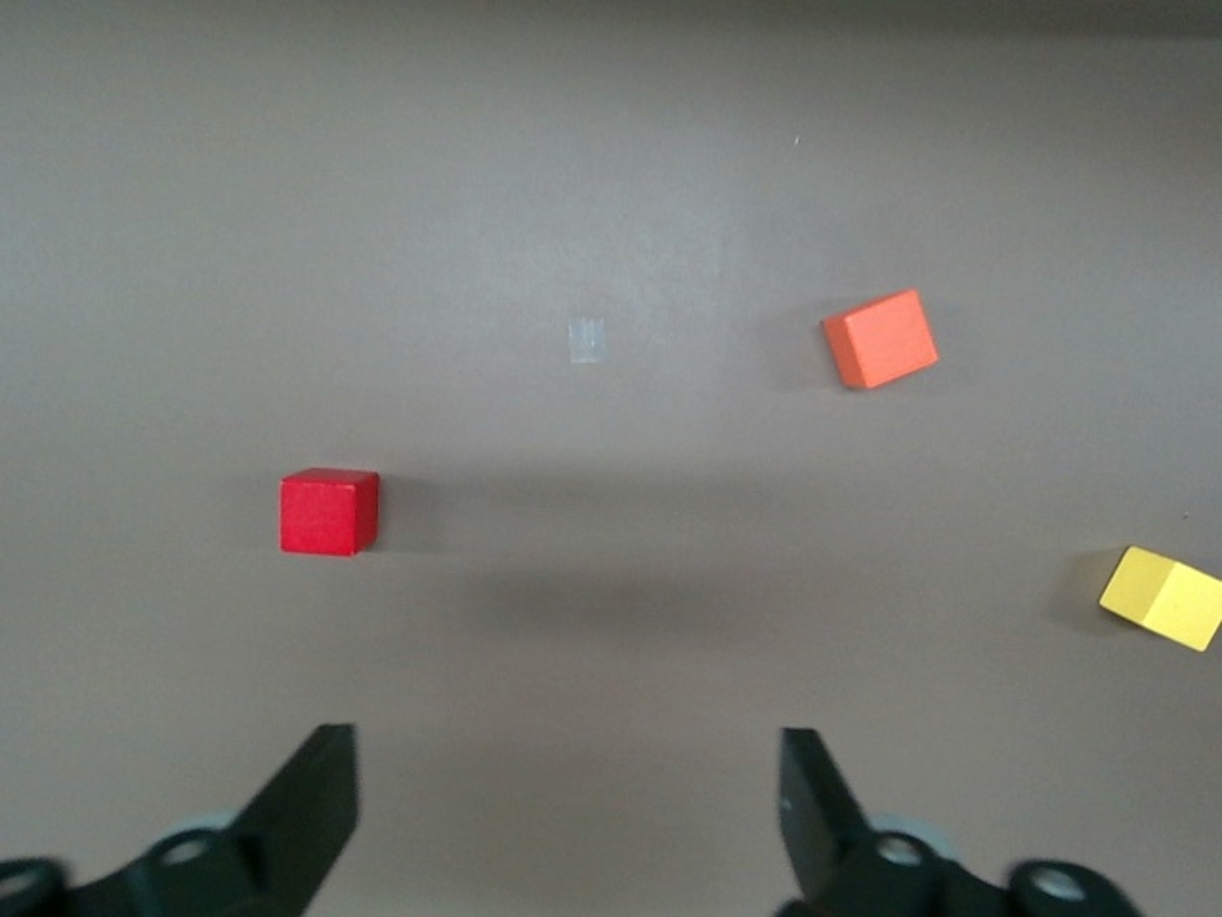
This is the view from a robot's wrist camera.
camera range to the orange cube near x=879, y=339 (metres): 0.471
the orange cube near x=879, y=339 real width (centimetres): 6.2
